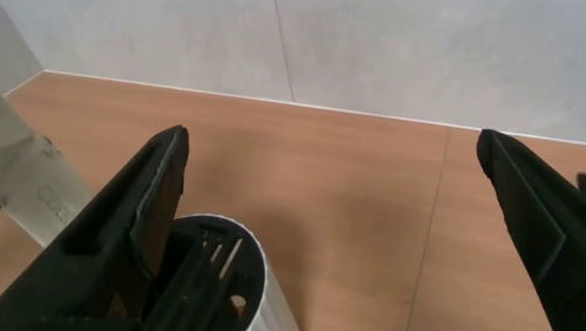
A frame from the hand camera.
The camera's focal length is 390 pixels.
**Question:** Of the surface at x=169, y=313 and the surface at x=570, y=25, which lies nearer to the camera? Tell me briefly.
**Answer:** The surface at x=169, y=313 is closer to the camera.

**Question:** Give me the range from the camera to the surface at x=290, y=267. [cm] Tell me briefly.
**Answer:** Maybe 53.0 cm.

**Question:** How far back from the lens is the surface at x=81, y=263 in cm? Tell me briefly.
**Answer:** It's 7.4 cm away.

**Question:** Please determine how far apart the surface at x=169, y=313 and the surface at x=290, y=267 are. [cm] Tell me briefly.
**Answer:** Looks like 25.5 cm.

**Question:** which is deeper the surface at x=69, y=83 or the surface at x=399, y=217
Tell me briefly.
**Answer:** The surface at x=69, y=83.

